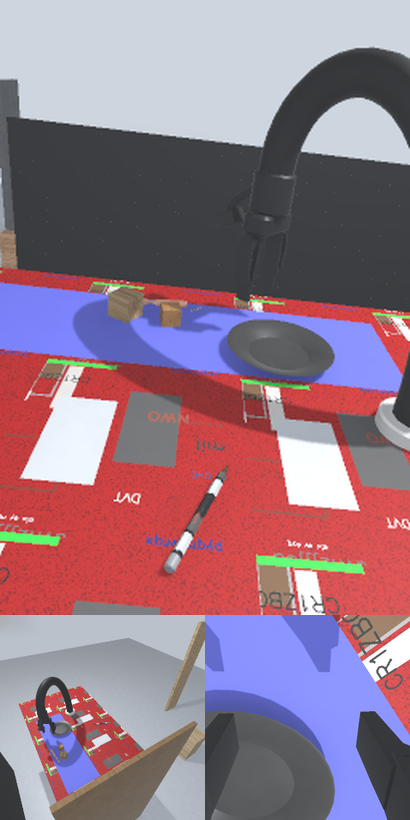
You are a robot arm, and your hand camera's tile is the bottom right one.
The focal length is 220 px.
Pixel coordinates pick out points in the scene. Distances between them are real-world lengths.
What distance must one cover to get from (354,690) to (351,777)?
0.291 ft

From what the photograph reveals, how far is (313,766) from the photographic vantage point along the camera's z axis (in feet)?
0.62

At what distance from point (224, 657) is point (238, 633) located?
2.1 centimetres

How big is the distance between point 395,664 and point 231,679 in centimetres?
12.2

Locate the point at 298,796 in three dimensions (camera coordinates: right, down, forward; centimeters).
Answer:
(-0.9, 7.7, 21.6)

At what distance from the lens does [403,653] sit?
16.2 centimetres

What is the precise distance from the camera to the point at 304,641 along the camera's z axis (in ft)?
0.51

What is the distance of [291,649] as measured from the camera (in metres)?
0.16

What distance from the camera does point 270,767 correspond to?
0.20 m

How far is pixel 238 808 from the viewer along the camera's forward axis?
0.741ft

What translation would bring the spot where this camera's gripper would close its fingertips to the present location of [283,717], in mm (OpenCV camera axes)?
(-14, -7, 61)

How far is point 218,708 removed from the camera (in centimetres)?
17.8

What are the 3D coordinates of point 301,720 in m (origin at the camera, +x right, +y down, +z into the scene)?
(-0.005, 0.003, 0.185)

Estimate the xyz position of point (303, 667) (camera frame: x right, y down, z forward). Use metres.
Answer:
(-0.003, -0.037, 0.164)

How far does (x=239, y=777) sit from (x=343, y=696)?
0.12 metres

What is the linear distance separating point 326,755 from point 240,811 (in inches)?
4.29

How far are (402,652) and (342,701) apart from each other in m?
0.06

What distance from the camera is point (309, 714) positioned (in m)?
0.18

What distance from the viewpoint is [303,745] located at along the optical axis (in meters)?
0.18
